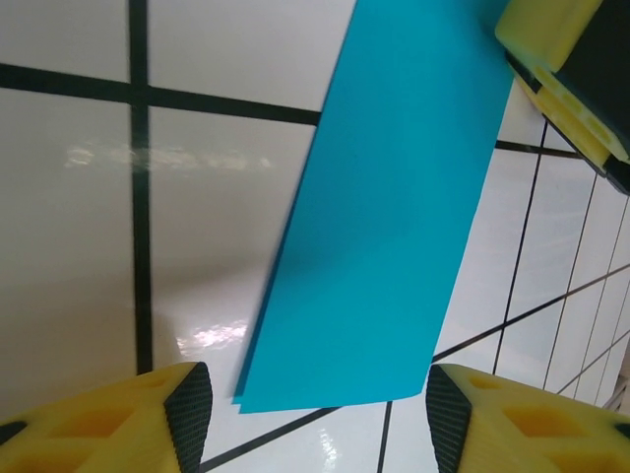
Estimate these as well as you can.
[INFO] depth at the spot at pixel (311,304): 12 cm
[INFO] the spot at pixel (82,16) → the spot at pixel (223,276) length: 6 cm
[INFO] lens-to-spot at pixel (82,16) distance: 7 cm
